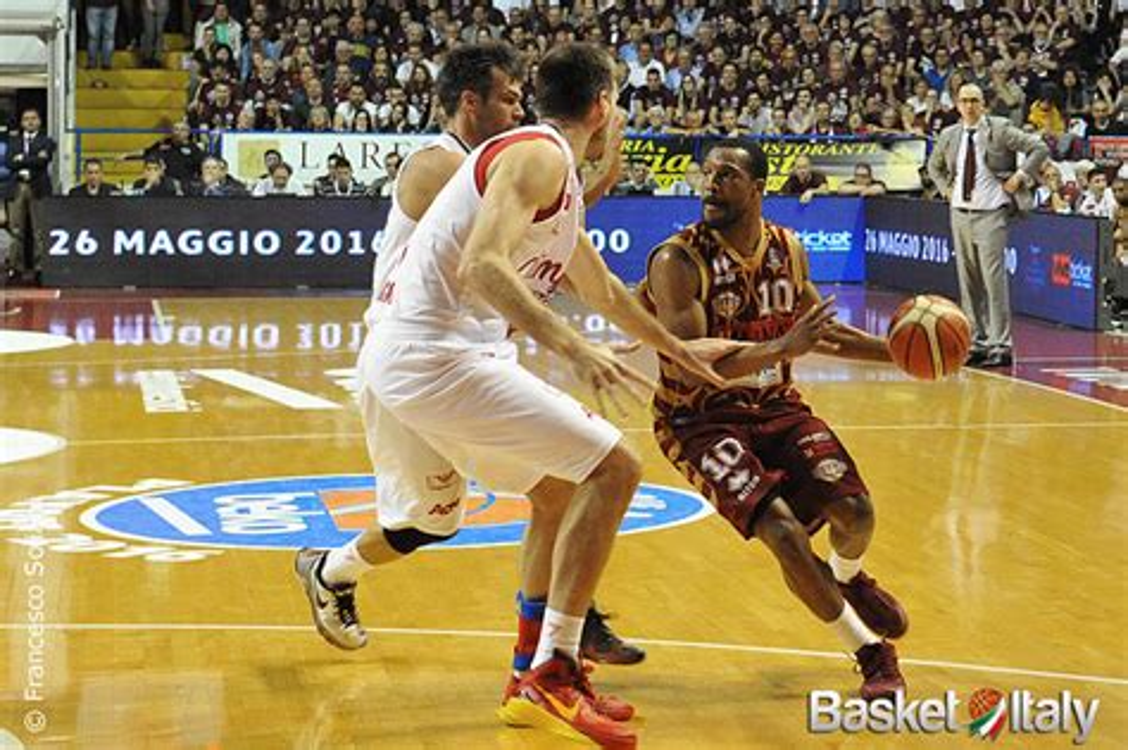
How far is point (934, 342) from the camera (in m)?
6.020
